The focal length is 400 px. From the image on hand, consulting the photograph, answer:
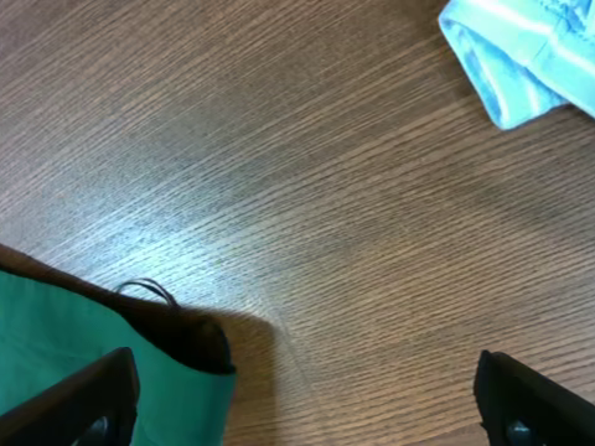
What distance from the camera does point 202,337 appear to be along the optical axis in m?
0.222

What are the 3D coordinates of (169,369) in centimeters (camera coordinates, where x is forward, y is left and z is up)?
(20.6, 6.5, -7.4)

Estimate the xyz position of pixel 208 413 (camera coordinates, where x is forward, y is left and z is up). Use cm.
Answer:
(19.8, 4.3, -9.3)

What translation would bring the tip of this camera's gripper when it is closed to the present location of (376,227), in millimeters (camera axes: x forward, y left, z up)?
(87, -32, 33)

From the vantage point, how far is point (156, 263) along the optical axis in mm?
223

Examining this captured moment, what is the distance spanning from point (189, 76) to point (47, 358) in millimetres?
198

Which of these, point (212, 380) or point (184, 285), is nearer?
point (212, 380)

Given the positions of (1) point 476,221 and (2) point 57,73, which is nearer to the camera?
(1) point 476,221

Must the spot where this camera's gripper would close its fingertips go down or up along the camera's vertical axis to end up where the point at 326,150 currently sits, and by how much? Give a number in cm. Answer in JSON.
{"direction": "up", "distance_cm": 6.8}

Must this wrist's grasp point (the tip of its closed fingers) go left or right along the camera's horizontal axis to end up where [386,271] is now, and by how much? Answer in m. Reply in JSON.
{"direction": "right", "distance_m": 0.037}

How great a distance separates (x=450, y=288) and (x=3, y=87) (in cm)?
26.4

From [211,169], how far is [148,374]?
11.2 centimetres

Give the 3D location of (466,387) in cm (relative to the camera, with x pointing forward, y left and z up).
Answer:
(18.2, -7.8, -7.6)

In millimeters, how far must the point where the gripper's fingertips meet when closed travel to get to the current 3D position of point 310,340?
110

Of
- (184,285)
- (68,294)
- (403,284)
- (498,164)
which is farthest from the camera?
(68,294)

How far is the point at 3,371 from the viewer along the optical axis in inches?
10.79

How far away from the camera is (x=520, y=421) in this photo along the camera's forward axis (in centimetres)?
7.6

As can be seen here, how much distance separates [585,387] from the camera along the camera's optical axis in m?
0.166

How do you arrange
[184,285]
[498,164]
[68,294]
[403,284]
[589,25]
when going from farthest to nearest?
[68,294] → [184,285] → [403,284] → [498,164] → [589,25]

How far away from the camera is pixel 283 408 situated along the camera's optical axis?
0.215 meters

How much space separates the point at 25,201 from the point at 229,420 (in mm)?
176

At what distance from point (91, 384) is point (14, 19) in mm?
234

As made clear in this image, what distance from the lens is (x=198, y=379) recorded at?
0.198 metres

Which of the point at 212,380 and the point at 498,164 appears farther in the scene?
the point at 212,380

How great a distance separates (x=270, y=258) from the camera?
0.659ft

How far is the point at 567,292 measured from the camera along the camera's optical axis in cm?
16.1

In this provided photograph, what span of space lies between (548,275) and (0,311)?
0.312 m
